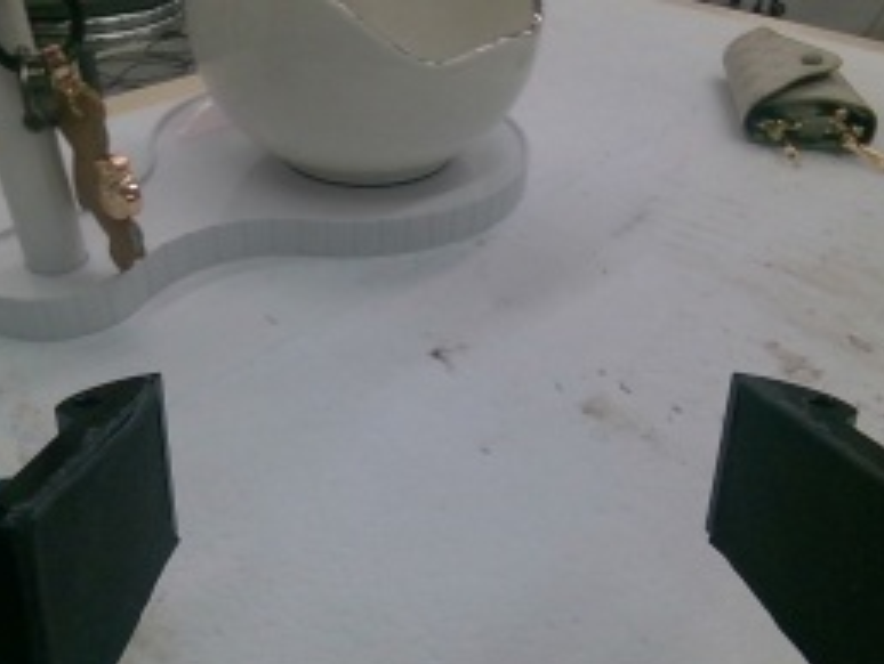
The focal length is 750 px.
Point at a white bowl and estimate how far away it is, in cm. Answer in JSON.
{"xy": [358, 83], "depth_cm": 24.7}
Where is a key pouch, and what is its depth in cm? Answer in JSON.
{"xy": [796, 104], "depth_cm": 38.1}
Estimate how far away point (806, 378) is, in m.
0.240
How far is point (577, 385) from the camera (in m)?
0.234
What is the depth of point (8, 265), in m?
0.248
